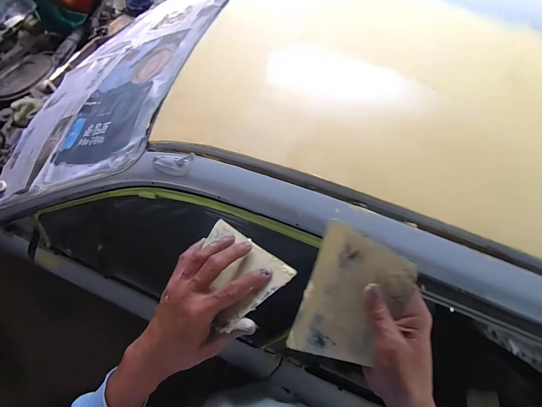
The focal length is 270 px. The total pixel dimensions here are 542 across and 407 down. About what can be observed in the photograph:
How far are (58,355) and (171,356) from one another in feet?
7.078

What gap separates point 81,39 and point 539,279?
210.9 centimetres

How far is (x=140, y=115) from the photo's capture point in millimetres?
611

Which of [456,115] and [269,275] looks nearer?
[269,275]

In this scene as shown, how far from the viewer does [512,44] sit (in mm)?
612

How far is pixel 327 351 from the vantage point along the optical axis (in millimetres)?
291

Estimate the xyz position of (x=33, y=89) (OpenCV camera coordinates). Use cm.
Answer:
(-106.6, -51.3, 122.2)

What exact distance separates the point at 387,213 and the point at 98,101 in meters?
0.803

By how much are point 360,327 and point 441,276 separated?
0.245 m

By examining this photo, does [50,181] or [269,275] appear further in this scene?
[50,181]

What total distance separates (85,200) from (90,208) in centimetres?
2.6

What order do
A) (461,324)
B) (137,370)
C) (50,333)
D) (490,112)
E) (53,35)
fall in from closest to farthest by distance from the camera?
(137,370), (490,112), (461,324), (53,35), (50,333)

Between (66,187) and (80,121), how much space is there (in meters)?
0.218

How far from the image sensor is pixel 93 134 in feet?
2.226

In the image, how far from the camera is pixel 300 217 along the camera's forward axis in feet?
1.556

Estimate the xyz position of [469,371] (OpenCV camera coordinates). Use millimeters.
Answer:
(841, 710, 1151)

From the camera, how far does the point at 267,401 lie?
0.529 metres

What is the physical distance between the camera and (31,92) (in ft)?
3.924

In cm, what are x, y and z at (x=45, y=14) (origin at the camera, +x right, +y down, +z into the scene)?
(-124.5, -103.8, 150.1)

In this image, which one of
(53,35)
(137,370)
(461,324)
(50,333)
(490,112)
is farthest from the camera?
(50,333)

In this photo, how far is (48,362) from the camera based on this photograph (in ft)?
5.740

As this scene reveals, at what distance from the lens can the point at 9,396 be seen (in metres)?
1.609

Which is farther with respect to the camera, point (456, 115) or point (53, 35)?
point (53, 35)
